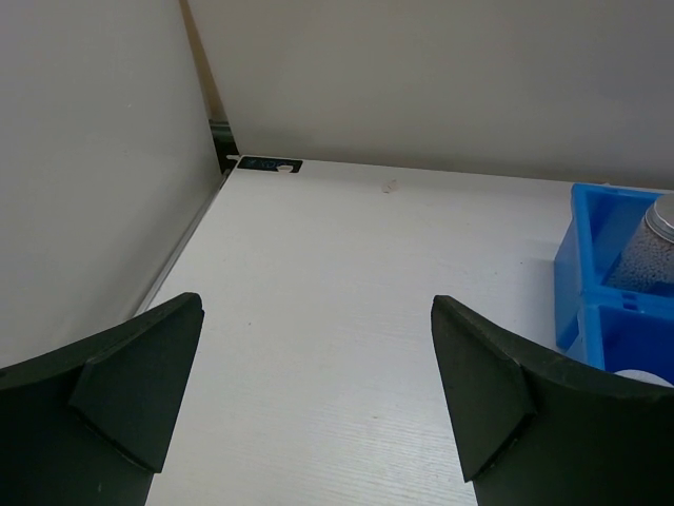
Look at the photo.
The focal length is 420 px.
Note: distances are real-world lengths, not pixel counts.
[INFO] pixel column 250, row 408 to pixel column 642, row 50 straight line: 0.603m.
[INFO] range to pixel column 437, row 91: 0.575m.
[INFO] range to pixel column 455, row 323: 0.121m.
